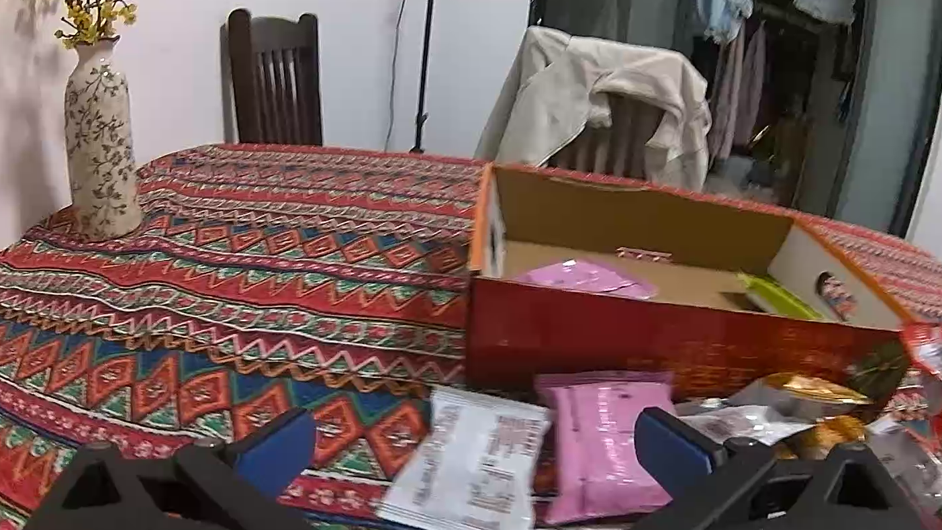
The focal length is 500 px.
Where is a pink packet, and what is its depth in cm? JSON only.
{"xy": [580, 275], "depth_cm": 37.1}
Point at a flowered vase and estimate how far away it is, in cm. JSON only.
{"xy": [101, 144], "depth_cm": 35.1}
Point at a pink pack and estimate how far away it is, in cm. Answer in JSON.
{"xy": [604, 456], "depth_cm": 21.4}
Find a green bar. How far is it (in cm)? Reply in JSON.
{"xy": [779, 297], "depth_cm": 36.8}
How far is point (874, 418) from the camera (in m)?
0.276
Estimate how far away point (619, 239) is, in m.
0.465
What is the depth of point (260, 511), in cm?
6.8
